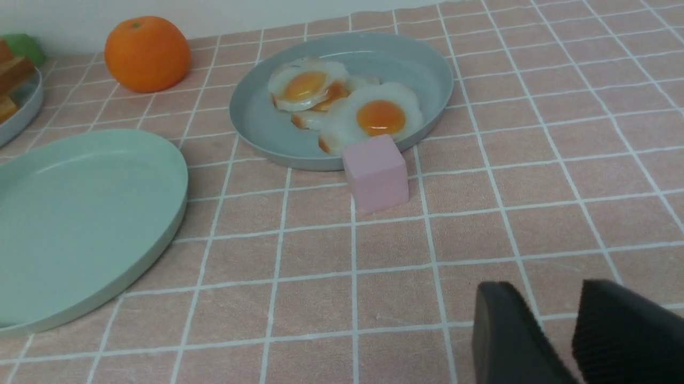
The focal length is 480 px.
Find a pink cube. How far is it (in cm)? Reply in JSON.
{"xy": [377, 174], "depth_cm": 29.7}
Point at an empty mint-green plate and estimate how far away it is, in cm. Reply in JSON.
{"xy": [79, 214], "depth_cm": 35.9}
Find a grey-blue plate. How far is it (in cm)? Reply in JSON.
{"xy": [406, 58], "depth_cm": 44.6}
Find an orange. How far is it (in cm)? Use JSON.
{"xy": [147, 54], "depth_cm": 44.4}
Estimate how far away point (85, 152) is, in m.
0.401
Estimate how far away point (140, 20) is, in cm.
45.5
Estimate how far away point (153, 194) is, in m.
0.360
